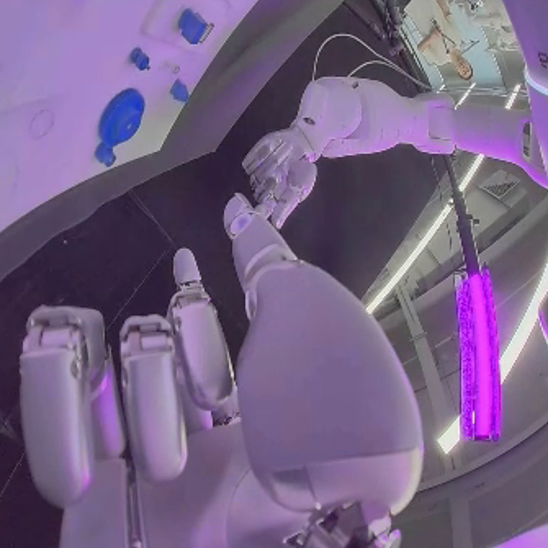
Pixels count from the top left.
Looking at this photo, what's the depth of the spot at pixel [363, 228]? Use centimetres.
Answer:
121
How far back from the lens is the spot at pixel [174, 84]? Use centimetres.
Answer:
25
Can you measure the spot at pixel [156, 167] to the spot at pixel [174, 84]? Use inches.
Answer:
8
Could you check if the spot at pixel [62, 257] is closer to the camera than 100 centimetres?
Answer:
yes
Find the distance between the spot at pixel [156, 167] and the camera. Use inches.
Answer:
16
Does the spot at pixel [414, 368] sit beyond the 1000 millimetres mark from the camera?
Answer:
yes
